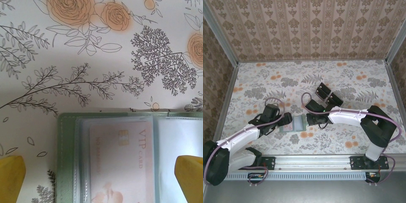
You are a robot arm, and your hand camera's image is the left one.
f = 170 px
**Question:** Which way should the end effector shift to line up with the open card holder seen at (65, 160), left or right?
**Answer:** Hmm, left.

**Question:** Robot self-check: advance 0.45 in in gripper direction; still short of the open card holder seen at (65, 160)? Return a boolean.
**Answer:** True

